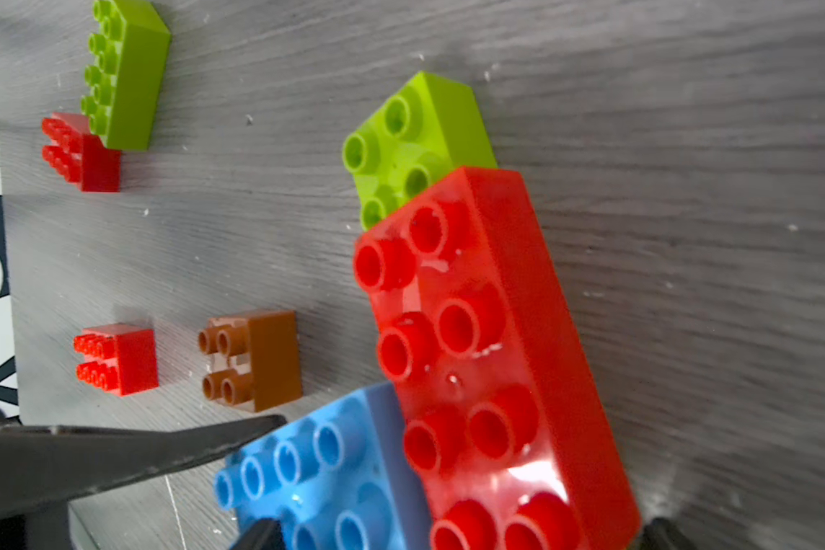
In image coordinates, the gripper lies on the following side of the blue brick at x=329, y=478: right.
The gripper backs away from the lime green brick at x=420, y=138 by moving to the right.
The answer for where the lime green brick at x=420, y=138 is vertically in the image relative to the blue brick at x=329, y=478 is up.
